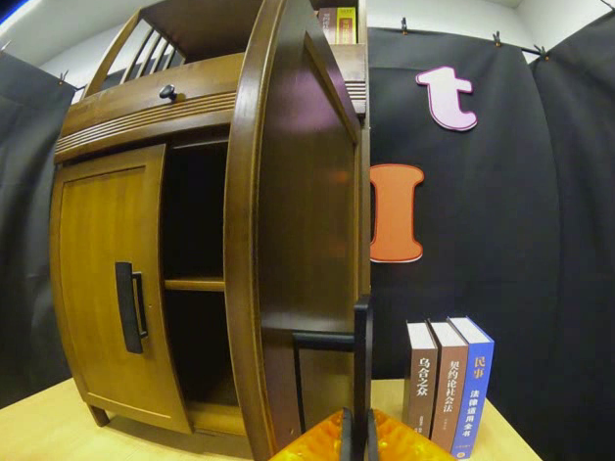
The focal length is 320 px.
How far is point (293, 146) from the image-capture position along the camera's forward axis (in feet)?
0.627

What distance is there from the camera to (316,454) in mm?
86

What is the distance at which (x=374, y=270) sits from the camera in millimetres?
915

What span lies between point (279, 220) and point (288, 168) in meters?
0.037

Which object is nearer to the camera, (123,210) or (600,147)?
(123,210)

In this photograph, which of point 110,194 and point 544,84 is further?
point 544,84

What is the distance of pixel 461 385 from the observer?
0.385 metres

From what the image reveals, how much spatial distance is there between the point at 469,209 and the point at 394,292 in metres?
0.376

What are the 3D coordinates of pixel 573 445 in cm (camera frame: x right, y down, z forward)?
(82.6, 75.6, 47.8)

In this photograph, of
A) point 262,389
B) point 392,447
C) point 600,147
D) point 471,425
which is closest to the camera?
point 392,447

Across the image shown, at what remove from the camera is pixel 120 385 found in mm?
435

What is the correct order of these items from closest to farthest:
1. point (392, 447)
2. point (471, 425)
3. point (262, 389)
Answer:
point (392, 447), point (262, 389), point (471, 425)

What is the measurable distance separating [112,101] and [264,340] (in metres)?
0.566

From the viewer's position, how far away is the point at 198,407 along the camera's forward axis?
1.578 feet

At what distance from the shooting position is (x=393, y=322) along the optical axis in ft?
2.930

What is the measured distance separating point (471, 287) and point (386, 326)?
30.1cm

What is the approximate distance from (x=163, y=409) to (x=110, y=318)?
0.657 feet

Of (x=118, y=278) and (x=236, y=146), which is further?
(x=118, y=278)

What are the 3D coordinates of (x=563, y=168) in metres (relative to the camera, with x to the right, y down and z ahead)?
(0.850, -0.274, 0.789)

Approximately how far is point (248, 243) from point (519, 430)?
127.1 centimetres

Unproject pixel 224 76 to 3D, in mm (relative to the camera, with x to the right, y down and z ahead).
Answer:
(-133, -270, 420)

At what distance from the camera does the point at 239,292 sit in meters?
0.143

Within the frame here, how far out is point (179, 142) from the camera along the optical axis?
441 mm
